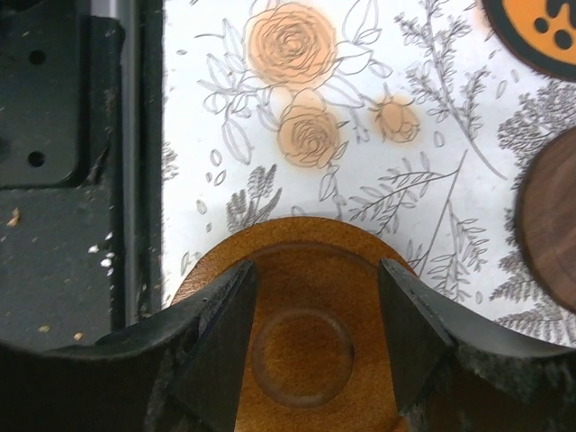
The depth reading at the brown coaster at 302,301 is 0.152 metres.
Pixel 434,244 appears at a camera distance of 0.164 metres.
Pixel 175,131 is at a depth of 0.166 metres.
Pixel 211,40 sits 0.170 metres from the camera.
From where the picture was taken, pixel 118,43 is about 0.170 metres away.
